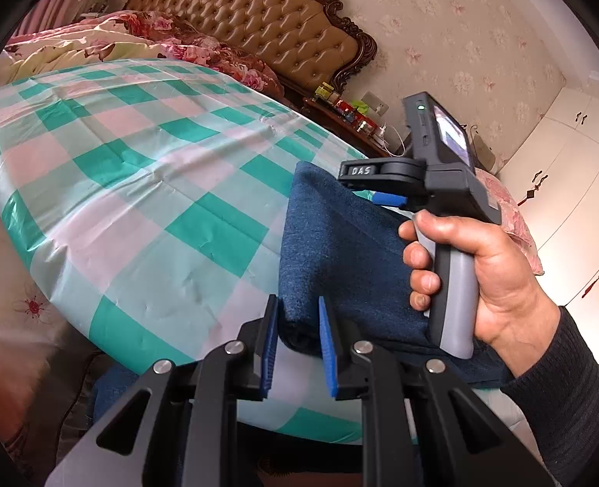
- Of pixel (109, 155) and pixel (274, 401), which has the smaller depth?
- Pixel (274, 401), by the look of it.
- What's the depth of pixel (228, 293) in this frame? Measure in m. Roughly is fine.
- 0.13 m or so.
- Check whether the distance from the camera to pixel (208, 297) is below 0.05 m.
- no
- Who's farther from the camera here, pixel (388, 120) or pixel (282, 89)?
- Pixel (388, 120), by depth.
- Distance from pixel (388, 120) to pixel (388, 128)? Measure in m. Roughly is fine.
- Estimated: 0.07 m.
